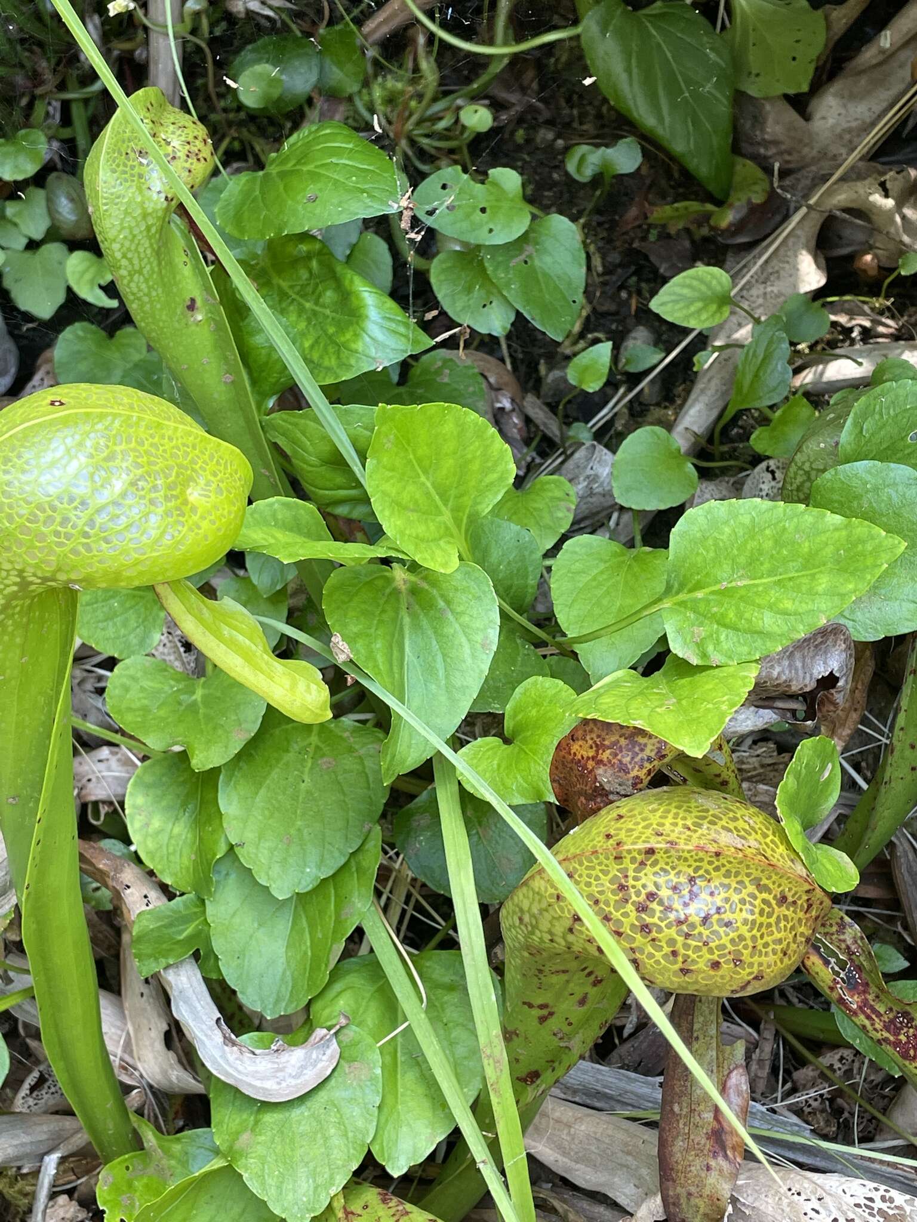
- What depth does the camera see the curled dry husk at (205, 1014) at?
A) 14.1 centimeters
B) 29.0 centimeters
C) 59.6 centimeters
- B
